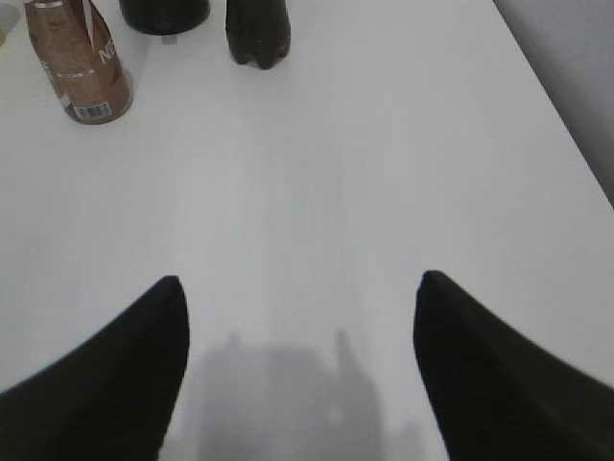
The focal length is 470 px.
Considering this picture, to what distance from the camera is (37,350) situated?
0.281 metres

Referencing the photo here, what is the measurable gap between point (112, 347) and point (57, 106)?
382mm

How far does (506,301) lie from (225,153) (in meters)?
0.226

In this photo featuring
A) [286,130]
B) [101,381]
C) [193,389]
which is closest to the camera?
[101,381]

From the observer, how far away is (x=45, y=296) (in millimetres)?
302

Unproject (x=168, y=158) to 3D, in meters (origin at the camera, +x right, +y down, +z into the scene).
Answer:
(-0.109, -0.042, 0.367)

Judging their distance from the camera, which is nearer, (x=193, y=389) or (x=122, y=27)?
(x=193, y=389)

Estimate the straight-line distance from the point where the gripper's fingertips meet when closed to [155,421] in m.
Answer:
0.042

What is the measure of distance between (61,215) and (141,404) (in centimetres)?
29.0

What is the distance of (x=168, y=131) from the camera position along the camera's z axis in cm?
38.4

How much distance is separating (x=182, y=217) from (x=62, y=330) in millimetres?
102

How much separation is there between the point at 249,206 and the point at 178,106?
12.4 cm

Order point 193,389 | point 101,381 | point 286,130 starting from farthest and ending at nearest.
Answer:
1. point 286,130
2. point 193,389
3. point 101,381

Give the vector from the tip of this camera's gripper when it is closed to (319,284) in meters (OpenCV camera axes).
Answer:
(0.008, 0.021, 0.183)

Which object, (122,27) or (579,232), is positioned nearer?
(579,232)

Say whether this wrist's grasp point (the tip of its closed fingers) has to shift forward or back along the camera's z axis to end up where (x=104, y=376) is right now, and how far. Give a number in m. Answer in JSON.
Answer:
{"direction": "back", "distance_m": 0.045}

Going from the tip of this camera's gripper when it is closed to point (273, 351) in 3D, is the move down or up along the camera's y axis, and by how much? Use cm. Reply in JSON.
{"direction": "down", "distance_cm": 5.7}

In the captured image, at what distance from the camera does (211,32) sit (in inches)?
17.95

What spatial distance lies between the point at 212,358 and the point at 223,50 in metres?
0.288

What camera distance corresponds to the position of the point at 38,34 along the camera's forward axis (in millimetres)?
327

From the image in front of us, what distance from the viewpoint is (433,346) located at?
0.356ft

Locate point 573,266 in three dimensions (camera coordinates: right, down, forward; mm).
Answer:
(171, 35, 308)

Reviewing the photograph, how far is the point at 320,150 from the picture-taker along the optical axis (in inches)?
14.51

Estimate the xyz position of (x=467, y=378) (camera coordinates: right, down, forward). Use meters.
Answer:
(0.031, 0.032, 0.091)

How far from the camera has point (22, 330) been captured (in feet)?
0.947

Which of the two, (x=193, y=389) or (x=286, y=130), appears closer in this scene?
(x=193, y=389)

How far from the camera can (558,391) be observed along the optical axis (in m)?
0.071
